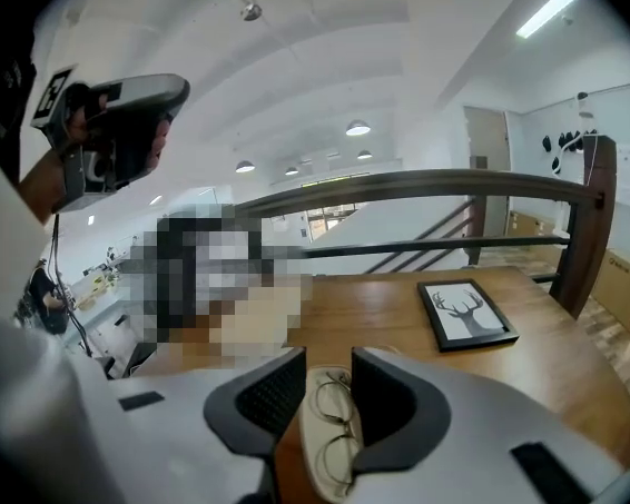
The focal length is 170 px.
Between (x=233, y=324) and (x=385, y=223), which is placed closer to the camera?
(x=233, y=324)

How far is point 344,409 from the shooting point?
6.16 inches

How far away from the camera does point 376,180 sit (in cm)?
44.6

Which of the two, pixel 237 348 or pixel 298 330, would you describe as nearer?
pixel 237 348

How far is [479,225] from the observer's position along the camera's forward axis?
1387 millimetres

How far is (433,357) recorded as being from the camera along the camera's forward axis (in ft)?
0.63

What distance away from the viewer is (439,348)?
0.20 meters

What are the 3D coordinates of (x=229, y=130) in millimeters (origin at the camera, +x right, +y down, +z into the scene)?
(-2279, -3200, 3723)

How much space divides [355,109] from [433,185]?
15.050 ft

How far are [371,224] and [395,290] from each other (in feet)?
5.46

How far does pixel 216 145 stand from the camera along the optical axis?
4158mm

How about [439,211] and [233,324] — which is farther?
[439,211]

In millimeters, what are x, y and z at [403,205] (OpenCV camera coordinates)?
(991, -542, 1720)

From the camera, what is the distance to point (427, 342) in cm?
22.0

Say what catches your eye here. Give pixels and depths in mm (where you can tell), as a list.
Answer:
- wooden table (396,305): 329 mm
- open beige glasses case (311,453)

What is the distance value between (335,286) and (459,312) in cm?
31.0

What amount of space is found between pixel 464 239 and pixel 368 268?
1.67 metres

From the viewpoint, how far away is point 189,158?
389.6 centimetres
